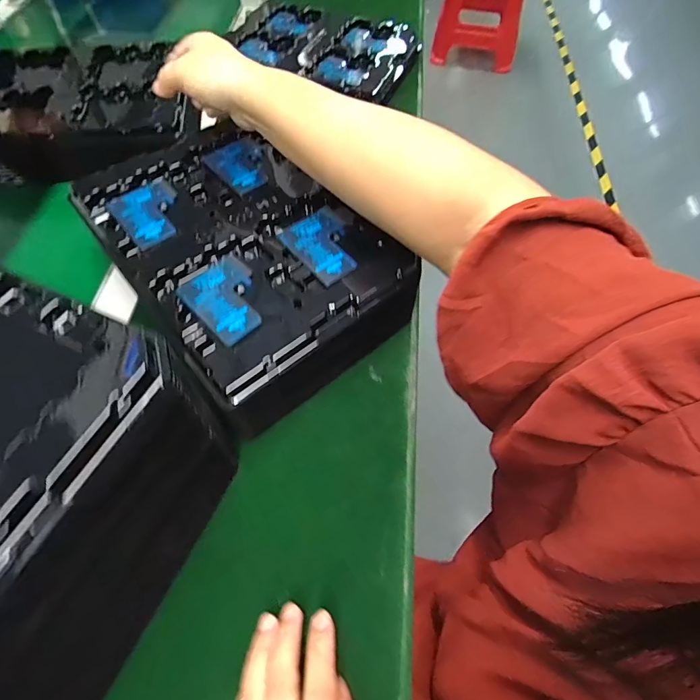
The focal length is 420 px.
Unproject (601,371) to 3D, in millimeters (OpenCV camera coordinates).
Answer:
(113, 10, 187)

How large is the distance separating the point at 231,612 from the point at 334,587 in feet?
0.256

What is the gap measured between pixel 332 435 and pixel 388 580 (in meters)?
0.122

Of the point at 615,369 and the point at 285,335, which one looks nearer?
the point at 615,369

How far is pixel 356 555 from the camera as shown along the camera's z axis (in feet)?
1.064

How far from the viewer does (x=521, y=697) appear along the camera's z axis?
0.736 ft

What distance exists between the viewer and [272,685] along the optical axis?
0.244 meters

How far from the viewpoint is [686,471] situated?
0.172 m

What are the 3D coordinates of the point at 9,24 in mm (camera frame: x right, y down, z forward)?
(-651, -622, 800)

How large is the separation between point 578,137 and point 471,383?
6.905 feet

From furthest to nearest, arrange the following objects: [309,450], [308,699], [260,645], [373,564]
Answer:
[309,450] → [373,564] → [260,645] → [308,699]

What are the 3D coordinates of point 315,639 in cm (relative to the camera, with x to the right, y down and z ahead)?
(-2.1, 17.5, 25.3)

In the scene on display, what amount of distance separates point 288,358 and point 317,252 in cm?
10.8

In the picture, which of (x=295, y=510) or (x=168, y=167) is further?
(x=168, y=167)

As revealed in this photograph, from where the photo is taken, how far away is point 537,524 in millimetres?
301

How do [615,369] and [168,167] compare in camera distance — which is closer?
[615,369]

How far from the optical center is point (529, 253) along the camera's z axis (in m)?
0.245

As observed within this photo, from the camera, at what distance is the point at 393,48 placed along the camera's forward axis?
670mm

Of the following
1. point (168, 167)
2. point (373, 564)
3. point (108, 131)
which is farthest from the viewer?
point (108, 131)

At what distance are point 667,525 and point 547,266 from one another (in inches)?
5.46

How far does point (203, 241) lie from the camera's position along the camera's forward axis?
1.212ft

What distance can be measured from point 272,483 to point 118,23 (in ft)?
3.511

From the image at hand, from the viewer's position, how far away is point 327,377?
1.707ft
